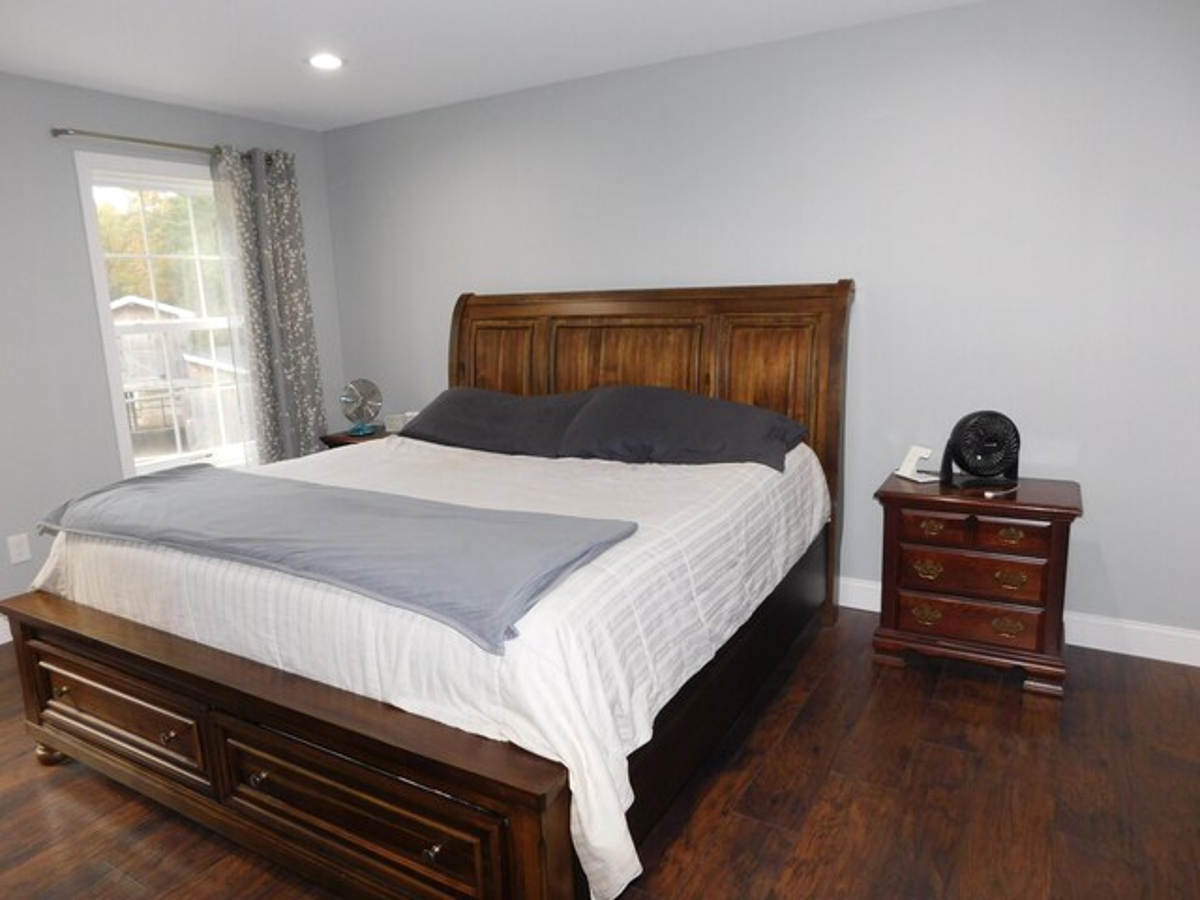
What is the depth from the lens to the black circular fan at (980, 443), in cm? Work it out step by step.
Edge pixels: (944, 447), (1020, 447)
Actual size across the view ≈ 27.3 cm
Size in the image = 1020 - 944 = 76 px
Focal length ≈ 780 px
Depth = focal length · actual size / size in the image = 780 · 27.3 / 76 = 280.2 cm
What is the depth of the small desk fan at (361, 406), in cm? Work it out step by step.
Edge pixels: (360, 378), (360, 435)
Actual size across the view ≈ 32.3 cm
Size in the image = 435 - 378 = 57 px
Depth = focal length · actual size / size in the image = 780 · 32.3 / 57 = 442.0 cm
